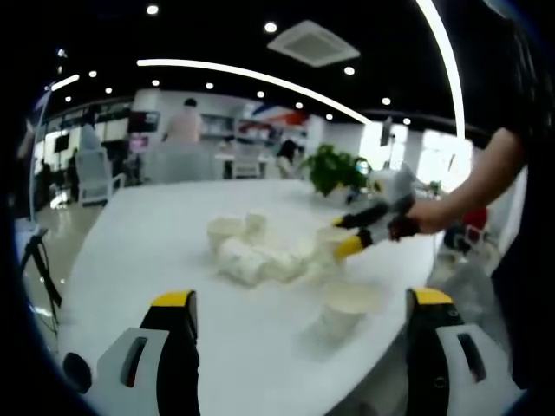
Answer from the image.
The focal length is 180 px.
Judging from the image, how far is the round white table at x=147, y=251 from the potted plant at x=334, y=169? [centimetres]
Close to 76.3 centimetres.

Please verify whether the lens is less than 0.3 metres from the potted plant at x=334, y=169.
no

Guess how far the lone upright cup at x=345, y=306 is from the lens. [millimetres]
Close to 203 millimetres.

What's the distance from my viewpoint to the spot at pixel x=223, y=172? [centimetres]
Estimated at 281.4 centimetres.

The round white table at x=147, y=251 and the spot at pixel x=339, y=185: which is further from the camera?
The spot at pixel x=339, y=185 sits farther back.

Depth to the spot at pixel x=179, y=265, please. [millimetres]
I'd estimate 327 millimetres.

